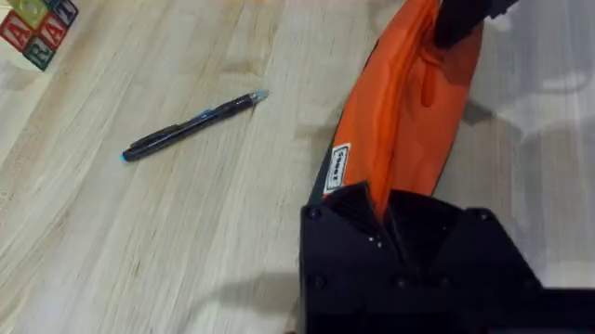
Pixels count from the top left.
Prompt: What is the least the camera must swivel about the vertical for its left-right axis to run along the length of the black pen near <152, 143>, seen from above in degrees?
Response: 27

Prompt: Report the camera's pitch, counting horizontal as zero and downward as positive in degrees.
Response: 65

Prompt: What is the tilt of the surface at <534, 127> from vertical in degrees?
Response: 90

